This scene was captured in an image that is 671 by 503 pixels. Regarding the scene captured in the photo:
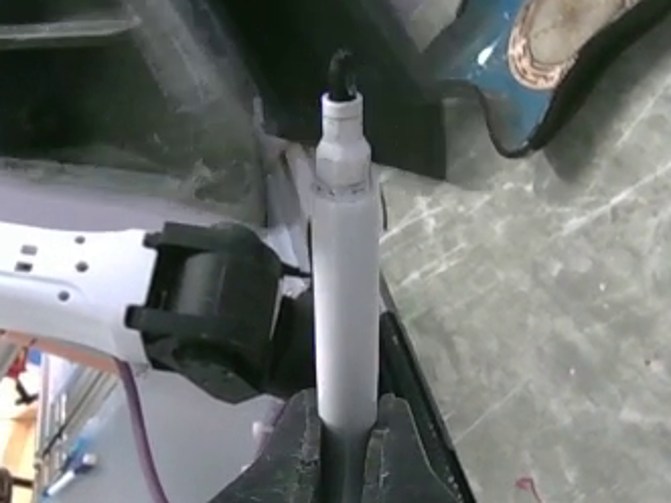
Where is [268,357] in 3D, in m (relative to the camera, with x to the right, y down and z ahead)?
(-0.038, 0.061, 0.452)

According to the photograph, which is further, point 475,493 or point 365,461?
point 475,493

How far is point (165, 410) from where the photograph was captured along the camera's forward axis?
755 mm

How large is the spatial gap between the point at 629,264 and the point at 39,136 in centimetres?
30.3

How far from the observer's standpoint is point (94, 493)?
0.809 m

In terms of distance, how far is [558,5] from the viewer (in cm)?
49.4

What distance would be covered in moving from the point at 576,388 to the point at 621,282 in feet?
0.181

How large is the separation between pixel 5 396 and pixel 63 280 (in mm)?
2395

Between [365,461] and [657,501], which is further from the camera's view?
[657,501]

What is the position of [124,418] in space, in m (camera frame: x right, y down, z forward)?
(-0.217, 0.173, 0.820)

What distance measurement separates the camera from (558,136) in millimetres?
457

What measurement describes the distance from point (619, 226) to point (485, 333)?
95 mm

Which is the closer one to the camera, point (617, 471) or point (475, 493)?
point (617, 471)

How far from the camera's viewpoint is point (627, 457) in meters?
0.335

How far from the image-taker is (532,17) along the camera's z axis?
0.511 metres

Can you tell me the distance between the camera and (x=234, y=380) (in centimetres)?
44.1

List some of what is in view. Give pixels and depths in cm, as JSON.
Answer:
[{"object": "thin white-barrelled pen", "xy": [343, 301], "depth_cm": 11.3}]

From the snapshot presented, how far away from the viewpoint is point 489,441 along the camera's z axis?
1.330 feet
